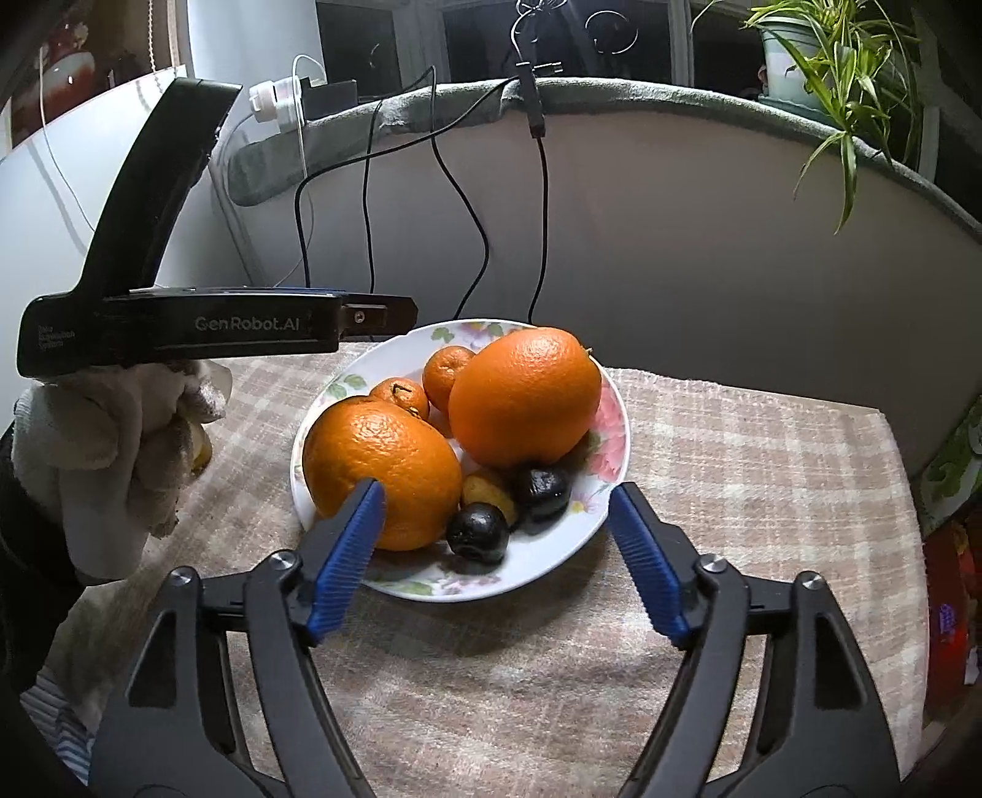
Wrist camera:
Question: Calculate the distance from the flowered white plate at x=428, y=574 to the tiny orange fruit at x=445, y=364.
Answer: Roughly 116mm.

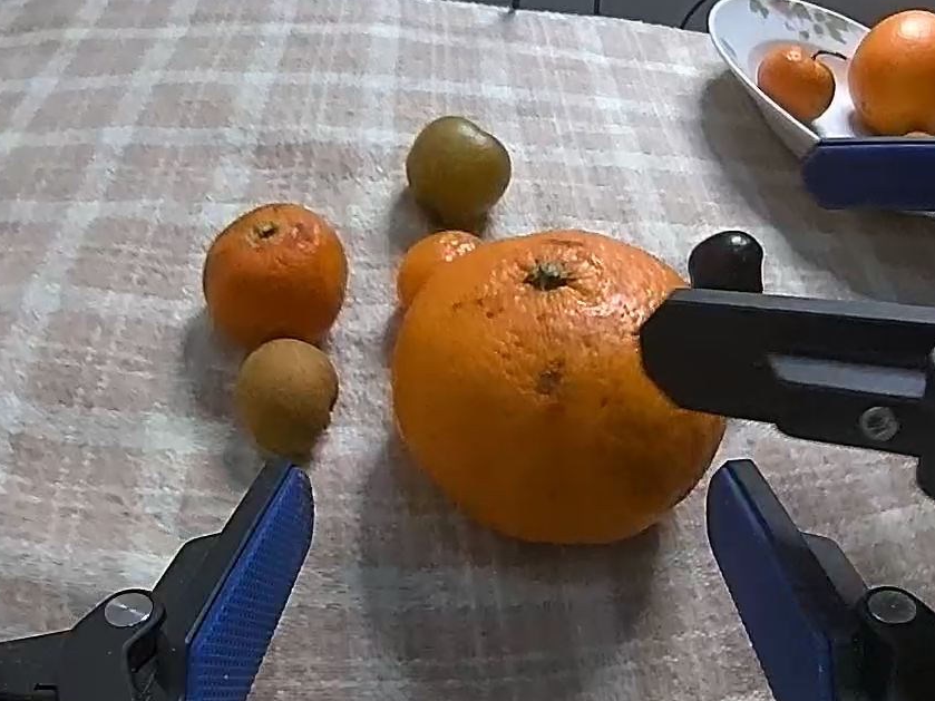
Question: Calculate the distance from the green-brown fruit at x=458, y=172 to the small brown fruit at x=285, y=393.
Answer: Roughly 88mm.

